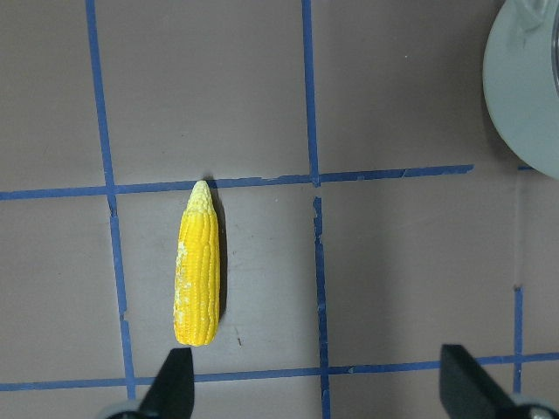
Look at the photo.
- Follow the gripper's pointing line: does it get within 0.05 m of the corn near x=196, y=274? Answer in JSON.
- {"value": false}
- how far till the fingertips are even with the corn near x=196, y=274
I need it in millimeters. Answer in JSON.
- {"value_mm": 278}
